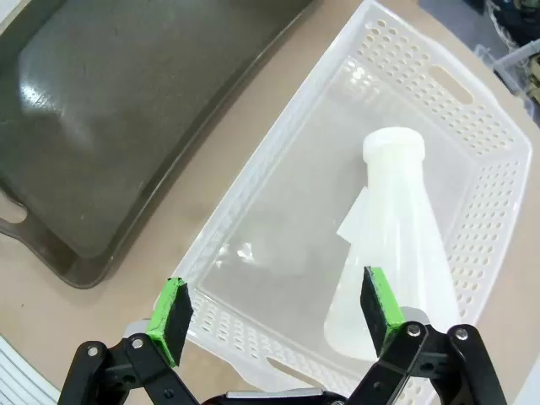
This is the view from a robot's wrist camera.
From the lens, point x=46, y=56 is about 232mm away.
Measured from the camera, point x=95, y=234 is 231mm away.
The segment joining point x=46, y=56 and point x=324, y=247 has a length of 344mm.
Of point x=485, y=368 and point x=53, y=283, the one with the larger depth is point x=53, y=283.
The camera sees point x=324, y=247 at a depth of 257mm.
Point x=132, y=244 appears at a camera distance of 238mm.
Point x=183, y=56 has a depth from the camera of 254mm.
